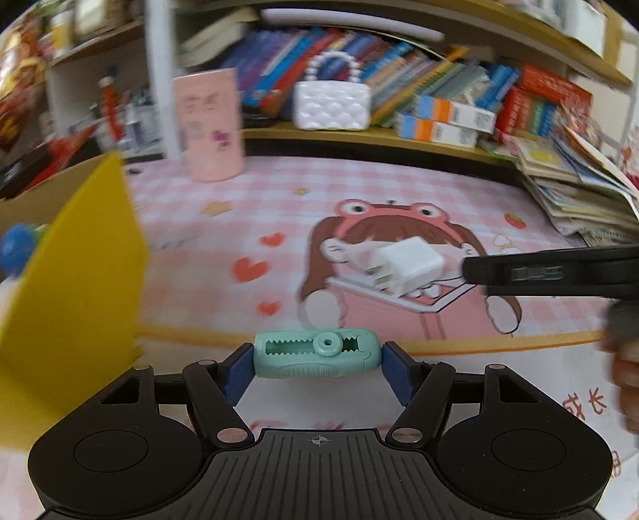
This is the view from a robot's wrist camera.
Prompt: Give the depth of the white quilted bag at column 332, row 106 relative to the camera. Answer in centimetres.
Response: approximately 43.7 centimetres

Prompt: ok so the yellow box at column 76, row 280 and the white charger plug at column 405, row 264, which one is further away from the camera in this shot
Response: the white charger plug

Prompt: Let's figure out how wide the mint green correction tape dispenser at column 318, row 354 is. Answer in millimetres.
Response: approximately 22 millimetres

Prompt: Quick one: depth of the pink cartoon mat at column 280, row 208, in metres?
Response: approximately 0.348 metres

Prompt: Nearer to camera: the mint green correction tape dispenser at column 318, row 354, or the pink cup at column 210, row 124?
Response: the mint green correction tape dispenser

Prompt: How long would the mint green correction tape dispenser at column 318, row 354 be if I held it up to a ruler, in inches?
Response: approximately 2.3 inches

